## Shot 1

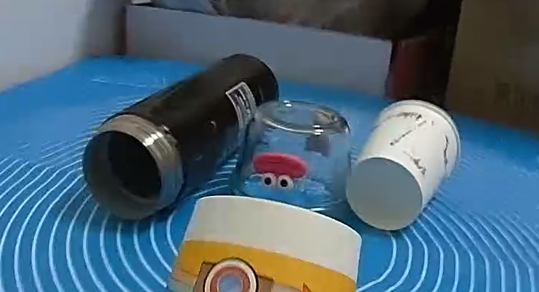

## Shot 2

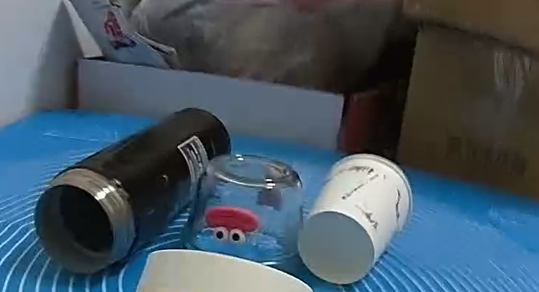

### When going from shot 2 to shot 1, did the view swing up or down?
down

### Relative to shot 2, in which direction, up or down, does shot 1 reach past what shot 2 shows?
down

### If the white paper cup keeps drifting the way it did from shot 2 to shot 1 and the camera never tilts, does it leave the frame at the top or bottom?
top

